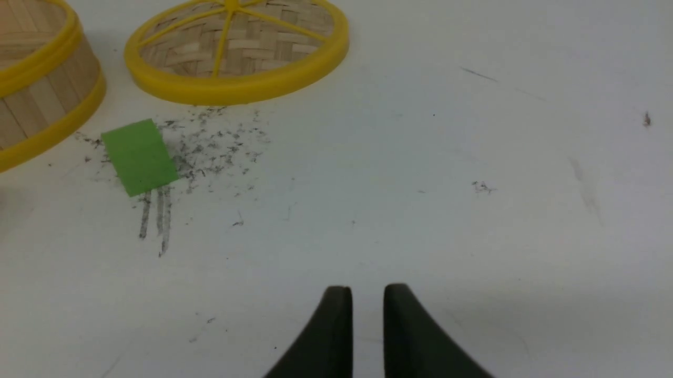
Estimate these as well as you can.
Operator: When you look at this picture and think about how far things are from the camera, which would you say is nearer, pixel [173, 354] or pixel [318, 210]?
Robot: pixel [173, 354]
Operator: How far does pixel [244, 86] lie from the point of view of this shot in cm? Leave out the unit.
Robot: 35
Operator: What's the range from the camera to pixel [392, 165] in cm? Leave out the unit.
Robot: 30
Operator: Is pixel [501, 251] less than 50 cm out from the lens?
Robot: yes
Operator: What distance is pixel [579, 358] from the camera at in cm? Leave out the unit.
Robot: 20
